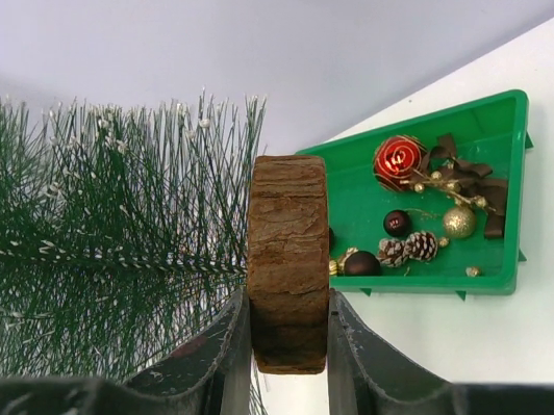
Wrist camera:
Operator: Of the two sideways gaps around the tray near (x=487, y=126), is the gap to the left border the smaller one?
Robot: no
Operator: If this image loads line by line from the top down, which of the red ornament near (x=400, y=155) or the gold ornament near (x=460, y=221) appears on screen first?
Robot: the red ornament
